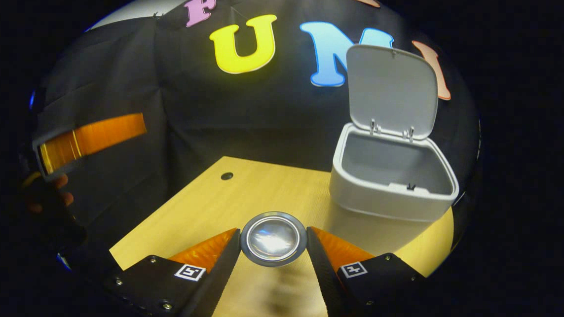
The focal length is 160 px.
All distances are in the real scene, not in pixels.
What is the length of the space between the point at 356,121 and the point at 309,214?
0.297 meters

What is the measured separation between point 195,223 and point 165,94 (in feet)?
2.502

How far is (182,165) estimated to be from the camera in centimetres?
84.3

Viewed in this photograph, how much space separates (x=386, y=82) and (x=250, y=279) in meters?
0.494

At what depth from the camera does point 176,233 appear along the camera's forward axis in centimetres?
32.0

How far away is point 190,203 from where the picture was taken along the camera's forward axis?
1.413 feet

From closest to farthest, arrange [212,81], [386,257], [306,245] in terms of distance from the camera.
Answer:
[386,257], [306,245], [212,81]

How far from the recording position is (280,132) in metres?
0.559

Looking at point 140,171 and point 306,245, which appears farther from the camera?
point 140,171

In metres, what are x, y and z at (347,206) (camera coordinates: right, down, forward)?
(0.074, 0.061, 0.159)

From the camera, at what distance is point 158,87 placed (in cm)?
58.9

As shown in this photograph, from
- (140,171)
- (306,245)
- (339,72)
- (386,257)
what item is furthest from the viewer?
(140,171)

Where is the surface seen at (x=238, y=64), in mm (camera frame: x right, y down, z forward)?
(-150, -382, 451)

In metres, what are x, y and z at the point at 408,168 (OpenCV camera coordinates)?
(0.265, 0.020, 0.251)

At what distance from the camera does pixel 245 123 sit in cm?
58.0

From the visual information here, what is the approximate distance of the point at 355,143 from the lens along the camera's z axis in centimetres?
27.8

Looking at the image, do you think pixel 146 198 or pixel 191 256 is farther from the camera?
pixel 146 198

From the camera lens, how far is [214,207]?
0.427m

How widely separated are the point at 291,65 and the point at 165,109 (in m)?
0.732

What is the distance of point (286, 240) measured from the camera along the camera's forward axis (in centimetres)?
12.4

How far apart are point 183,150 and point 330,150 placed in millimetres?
783

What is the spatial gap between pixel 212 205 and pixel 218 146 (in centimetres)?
35.5

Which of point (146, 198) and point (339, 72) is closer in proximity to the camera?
point (339, 72)
